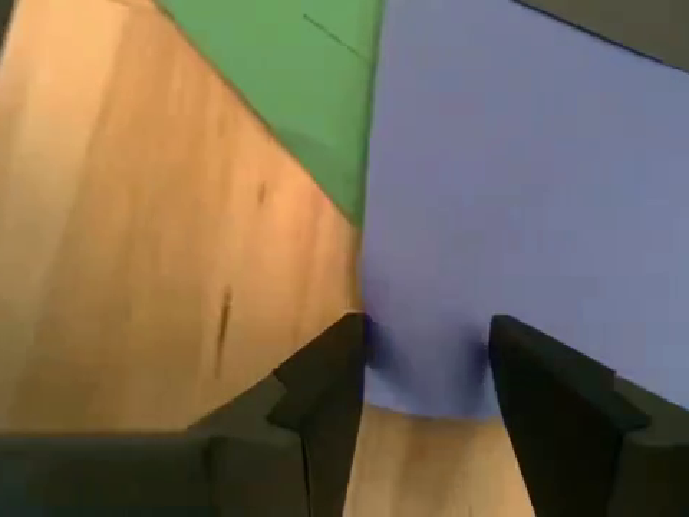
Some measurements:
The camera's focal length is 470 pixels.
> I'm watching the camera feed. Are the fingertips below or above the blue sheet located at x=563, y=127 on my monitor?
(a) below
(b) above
a
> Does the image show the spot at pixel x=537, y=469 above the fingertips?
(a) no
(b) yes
a
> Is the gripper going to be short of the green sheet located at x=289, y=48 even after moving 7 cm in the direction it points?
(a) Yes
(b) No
b
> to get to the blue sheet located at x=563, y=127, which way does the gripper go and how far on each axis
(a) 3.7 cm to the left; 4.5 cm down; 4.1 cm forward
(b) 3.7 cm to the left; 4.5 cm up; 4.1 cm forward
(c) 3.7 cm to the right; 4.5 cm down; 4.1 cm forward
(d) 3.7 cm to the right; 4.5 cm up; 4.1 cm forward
d
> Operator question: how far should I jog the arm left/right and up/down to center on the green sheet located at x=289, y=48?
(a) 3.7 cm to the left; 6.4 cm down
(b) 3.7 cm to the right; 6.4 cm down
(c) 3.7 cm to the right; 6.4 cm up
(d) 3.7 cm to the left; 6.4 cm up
d
